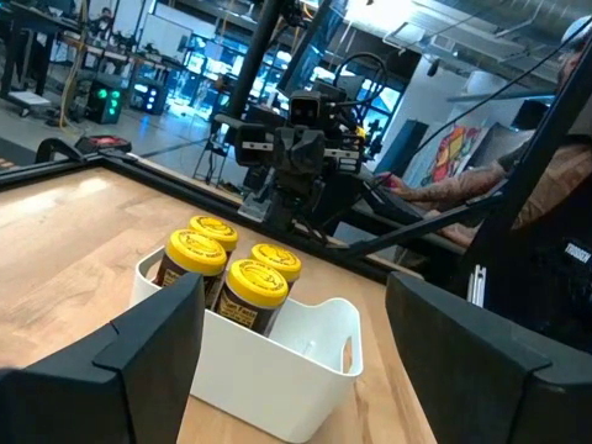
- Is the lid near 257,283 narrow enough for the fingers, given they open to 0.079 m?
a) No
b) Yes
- b) Yes
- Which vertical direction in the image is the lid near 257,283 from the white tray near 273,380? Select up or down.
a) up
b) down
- a) up
